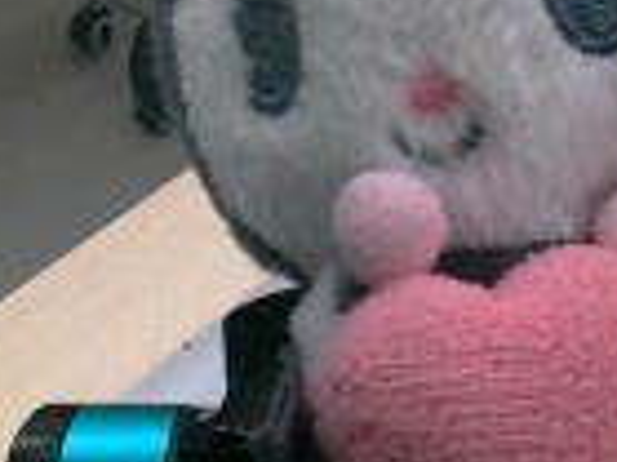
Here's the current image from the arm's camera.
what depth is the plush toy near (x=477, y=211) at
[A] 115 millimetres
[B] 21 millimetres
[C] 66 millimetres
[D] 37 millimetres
C
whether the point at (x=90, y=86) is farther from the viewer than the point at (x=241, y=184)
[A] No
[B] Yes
B
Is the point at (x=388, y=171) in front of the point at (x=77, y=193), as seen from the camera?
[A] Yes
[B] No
A
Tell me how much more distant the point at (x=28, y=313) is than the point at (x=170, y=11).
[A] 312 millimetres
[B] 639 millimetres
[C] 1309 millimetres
A
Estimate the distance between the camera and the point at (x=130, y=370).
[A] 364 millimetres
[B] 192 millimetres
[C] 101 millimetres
A
